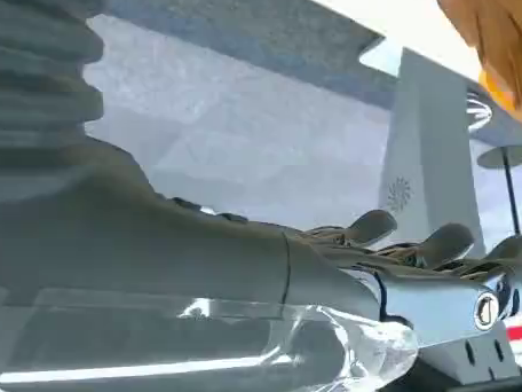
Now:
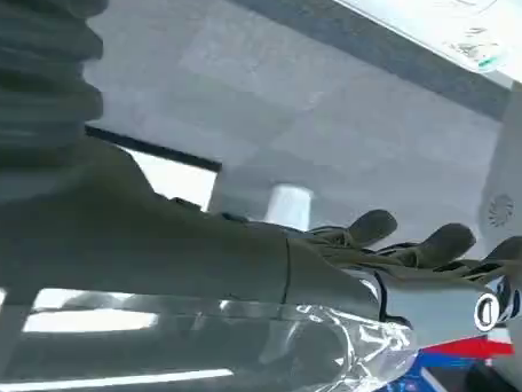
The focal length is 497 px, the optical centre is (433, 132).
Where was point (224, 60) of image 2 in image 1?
[88, 73]
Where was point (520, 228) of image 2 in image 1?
[418, 208]
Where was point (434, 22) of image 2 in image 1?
out of view
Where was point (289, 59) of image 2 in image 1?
[163, 66]
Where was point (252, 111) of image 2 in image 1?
[130, 128]
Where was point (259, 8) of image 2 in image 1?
[119, 12]
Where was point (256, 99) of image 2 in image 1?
[133, 114]
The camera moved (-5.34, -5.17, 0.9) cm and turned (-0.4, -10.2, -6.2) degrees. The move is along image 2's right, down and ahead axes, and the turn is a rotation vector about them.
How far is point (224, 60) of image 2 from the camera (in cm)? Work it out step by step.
Match in image 1: (88, 73)
Lens distortion: small
Corrected for the turn = (88, 73) rotated by (0.4, 10.2, 6.2) degrees = (213, 46)
Disparity in y = 46 - 60 = -14 px
Pixels from centre = 46 - 132 = -86 px
Depth = (focal length * move down - pixels from centre * move ahead) / disparity = (497 * (-5.17) - (-86) * 0.9) / (-14) = (-2569.49 - (-77.4)) / (-14) = -2492.09 / (-14) = 178.0 cm
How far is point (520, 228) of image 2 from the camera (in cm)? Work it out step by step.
Match in image 1: (418, 208)
Lens distortion: small
Corrected for the turn = (418, 208) rotated by (0.4, 10.2, 6.2) degrees = (499, 208)
Disparity in x = 499 - 520 = -21 px
Pixels from centre = 499 - 433 = 66 px
Depth = (focal length * move right - pixels from centre * move ahead) / disparity = (497 * (-5.34) - 66 * 0.9) / (-21) = (-2653.98 - 59.4) / (-21) = -2713.38 / (-21) = 129.2 cm
